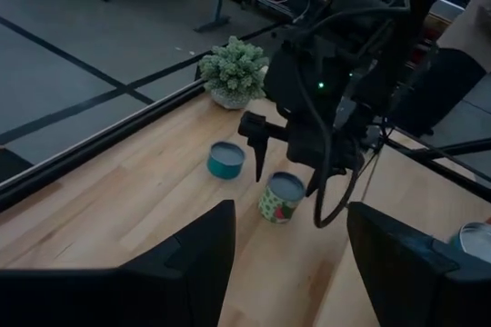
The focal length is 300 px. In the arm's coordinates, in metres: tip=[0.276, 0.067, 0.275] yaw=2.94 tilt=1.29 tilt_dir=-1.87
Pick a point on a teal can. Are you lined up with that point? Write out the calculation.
Teal can: at (225, 158)
Going straight down, the gripper lands: below the picture
Offset right in the picture ≈ -0.016 m
Offset up in the picture ≈ 0.342 m
Picture right, in the arm's axes = (cos(yaw), sin(yaw)) = (cos(2.94), sin(2.94)) = (-0.980, 0.200)
Picture up, in the arm's axes = (-sin(yaw), cos(yaw)) = (-0.200, -0.980)
Move = offset right × picture right + offset up × picture up = -0.016 × (-0.980, 0.200) + 0.342 × (-0.200, -0.980) = (-0.053, -0.338) m
New position = tip + move = (0.276, 0.067) + (-0.053, -0.338) = (0.223, -0.271) m
Distance to move = √((-0.053)² + (-0.338)²) = 0.342 m
Lined up (within 0.02 m)? 0.342 ≥ 0.02, so no
